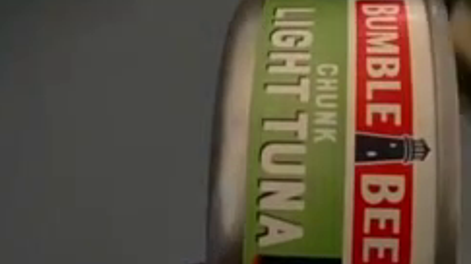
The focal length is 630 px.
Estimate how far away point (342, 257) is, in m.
0.082
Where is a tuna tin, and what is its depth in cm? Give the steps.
Pixel: (332, 233)
Opposite edges: (208, 216), (458, 216)
Span in pixels = 458 - 208 = 250 px
True span: about 3.3 cm
Depth = focal length * true span / span in pixels = 630 * 3.3 / 250 = 8.3 cm
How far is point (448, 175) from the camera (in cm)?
8.2
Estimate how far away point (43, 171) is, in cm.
30.4
